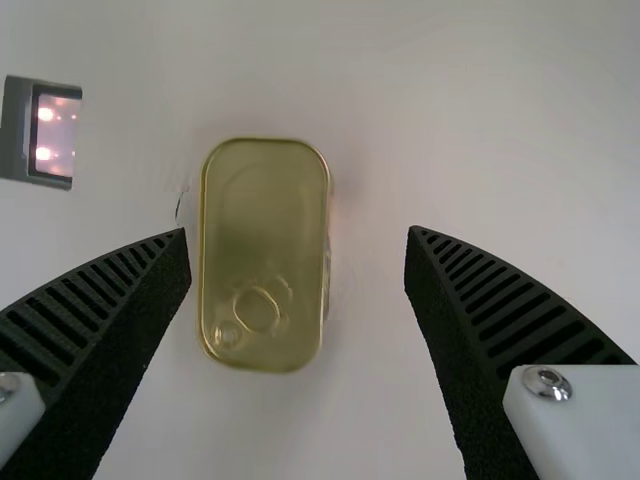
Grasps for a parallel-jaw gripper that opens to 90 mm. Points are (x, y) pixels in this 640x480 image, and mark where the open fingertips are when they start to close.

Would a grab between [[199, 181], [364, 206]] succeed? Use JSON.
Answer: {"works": true}

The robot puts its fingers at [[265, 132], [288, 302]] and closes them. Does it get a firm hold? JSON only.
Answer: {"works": false, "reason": "finger_hits_object"}

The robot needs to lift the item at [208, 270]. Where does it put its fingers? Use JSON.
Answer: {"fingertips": [[196, 208], [362, 228]]}

